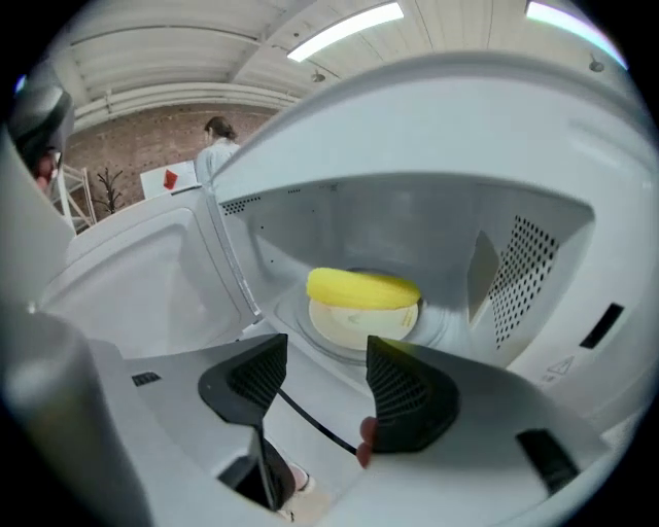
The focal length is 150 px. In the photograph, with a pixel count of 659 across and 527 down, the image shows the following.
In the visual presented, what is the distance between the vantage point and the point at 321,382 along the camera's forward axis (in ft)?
0.541

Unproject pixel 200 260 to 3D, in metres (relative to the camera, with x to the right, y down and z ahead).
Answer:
(-0.163, -0.001, 0.164)

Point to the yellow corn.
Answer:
(361, 289)

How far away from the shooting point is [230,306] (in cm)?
20.6

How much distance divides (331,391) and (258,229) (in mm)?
238

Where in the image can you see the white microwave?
[536,206]

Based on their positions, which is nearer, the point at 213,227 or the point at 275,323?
the point at 213,227

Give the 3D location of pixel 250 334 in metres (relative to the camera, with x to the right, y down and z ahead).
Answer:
(-0.134, 0.123, 0.236)

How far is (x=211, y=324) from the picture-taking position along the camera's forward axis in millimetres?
187

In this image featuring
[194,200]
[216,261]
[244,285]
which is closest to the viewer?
[194,200]

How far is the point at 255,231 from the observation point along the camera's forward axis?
21.4 centimetres

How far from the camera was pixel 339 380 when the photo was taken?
0.164 metres

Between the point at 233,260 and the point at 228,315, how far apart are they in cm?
8.6

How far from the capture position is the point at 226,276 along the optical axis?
19.3 cm

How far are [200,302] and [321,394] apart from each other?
7.73 inches

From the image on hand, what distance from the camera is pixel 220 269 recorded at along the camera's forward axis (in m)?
0.186

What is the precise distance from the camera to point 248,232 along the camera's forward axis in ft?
0.672

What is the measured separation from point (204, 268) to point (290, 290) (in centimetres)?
14.2

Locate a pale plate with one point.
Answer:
(355,326)

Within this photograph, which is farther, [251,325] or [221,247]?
[251,325]
